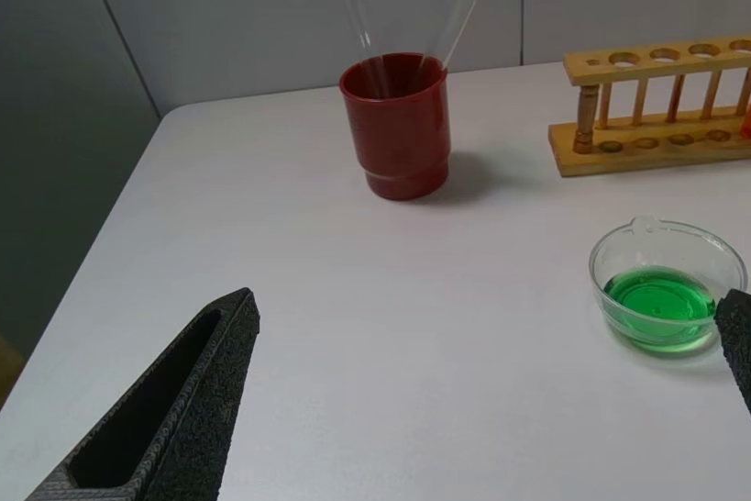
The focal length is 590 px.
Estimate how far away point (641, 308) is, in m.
0.38
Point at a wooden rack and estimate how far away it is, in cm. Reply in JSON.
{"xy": [601, 143], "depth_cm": 49.3}
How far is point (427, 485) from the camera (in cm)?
31.2
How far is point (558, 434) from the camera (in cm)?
32.6
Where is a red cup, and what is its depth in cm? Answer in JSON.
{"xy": [397, 122], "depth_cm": 42.9}
